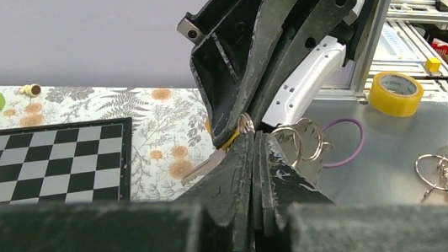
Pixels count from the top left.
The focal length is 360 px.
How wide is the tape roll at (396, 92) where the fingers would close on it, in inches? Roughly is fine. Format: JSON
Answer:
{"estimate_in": 4}
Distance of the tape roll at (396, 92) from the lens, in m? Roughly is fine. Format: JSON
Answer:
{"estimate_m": 0.79}
